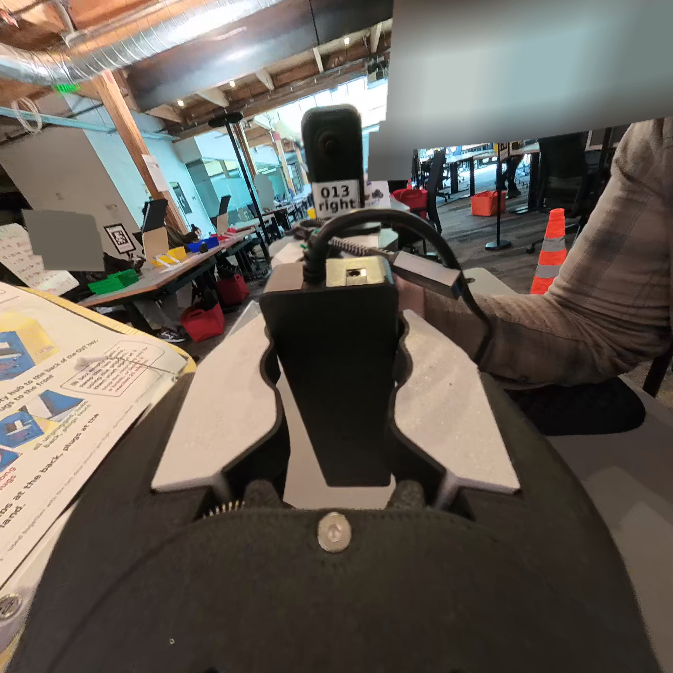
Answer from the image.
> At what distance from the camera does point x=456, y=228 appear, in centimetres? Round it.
Approximately 396 centimetres.
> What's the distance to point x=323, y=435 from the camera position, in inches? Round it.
Approximately 6 inches.
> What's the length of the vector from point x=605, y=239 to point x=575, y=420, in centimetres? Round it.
Approximately 20 centimetres.
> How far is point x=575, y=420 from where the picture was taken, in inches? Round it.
Approximately 13 inches.
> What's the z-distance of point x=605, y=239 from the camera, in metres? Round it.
Approximately 0.27 metres.
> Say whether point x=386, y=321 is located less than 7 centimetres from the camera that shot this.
No.
